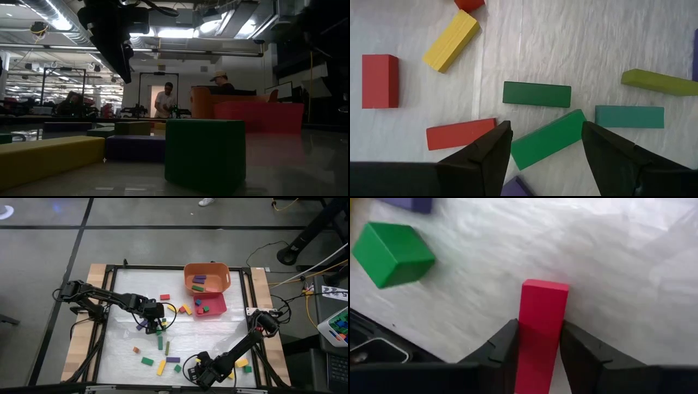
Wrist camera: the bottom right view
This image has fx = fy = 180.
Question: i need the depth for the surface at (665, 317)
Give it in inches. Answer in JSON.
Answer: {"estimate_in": 3.3}

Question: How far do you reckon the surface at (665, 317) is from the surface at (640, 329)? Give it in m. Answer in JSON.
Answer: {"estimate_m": 0.011}

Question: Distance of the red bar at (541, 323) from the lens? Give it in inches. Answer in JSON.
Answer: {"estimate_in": 3.7}

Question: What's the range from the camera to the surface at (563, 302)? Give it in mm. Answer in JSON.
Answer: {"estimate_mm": 88}

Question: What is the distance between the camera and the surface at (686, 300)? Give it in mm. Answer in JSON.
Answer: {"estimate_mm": 79}

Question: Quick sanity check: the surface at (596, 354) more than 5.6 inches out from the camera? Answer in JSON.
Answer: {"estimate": false}

